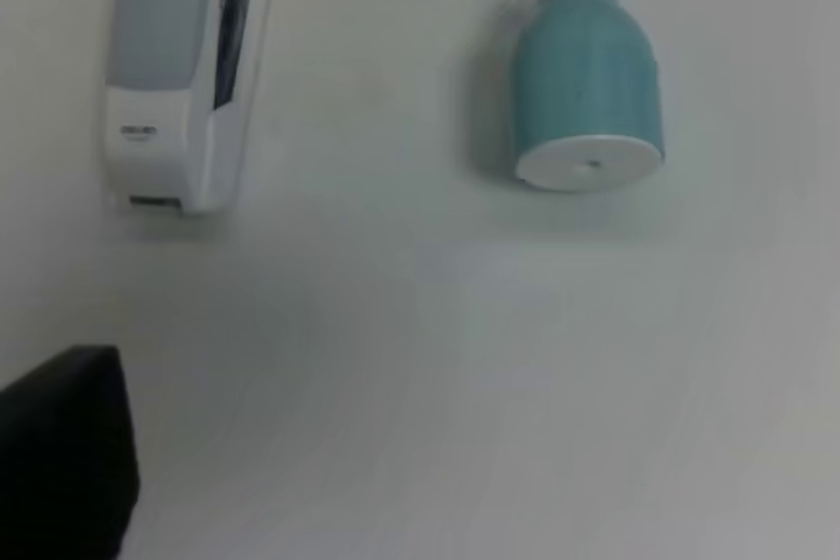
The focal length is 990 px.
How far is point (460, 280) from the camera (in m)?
0.432
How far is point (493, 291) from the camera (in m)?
0.430
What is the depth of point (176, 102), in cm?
39.8
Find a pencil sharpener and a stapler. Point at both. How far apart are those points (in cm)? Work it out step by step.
Pencil sharpener: pixel (584, 94), depth ≈ 36.8 cm
Stapler: pixel (168, 43), depth ≈ 40.2 cm
Difference across the image ≈ 16.8 cm
Depth difference = 40.2 − 36.8 = 3.4 cm
Total distance = √(difference across the image² + depth difference²) = √(16.8² + 3.4²) = 17.1 cm
